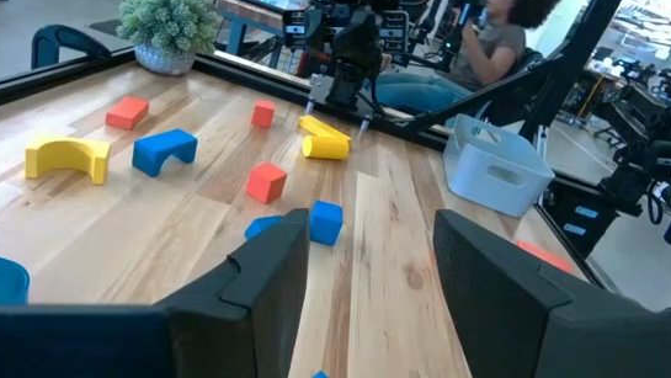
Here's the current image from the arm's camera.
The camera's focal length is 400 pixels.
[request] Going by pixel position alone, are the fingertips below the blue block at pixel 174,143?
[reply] Yes.
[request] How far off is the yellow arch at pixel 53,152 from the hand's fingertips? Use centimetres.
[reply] 36.9 cm.
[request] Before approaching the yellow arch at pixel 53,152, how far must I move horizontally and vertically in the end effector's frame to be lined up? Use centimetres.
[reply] 27.3 cm to the left; 6.0 cm down.
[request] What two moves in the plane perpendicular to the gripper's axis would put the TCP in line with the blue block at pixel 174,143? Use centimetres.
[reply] 18.8 cm to the left; 7.1 cm down.
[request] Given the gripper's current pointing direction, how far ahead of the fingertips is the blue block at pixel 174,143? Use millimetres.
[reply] 302 mm.
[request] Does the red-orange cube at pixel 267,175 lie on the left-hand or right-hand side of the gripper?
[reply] Left.
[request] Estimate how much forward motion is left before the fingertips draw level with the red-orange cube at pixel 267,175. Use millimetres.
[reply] 299 mm.
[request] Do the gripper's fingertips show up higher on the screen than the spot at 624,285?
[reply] Yes.
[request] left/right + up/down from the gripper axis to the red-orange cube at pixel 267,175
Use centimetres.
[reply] 9.1 cm to the left; 10.6 cm down.
